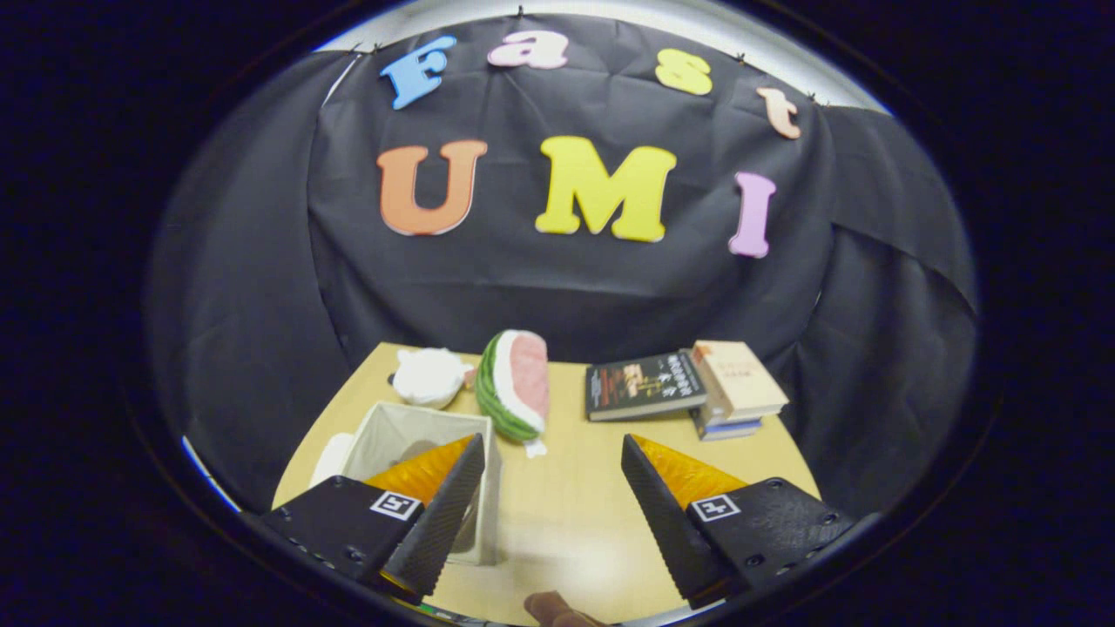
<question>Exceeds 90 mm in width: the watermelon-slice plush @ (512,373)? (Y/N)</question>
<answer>Y</answer>
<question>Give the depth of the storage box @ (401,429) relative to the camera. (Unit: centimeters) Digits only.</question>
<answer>38.0</answer>
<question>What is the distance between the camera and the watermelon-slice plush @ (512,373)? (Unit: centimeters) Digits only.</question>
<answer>52.6</answer>
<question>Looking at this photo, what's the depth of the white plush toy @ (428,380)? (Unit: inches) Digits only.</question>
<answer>20.6</answer>
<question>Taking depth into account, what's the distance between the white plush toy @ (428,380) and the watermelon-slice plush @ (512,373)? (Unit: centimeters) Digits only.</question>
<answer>18.6</answer>
